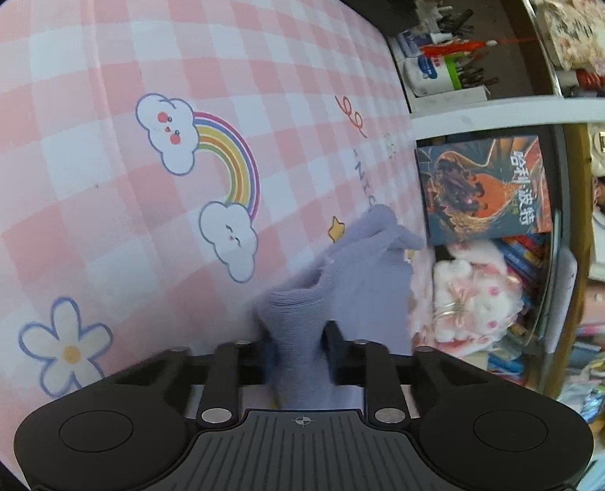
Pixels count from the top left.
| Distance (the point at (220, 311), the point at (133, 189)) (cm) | 7.0 |
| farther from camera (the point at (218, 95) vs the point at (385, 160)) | point at (385, 160) |
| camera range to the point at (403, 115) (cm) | 42.7 |
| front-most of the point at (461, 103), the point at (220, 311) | point at (220, 311) |
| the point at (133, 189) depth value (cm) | 10.5 |
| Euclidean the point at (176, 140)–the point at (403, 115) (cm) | 41.0 |
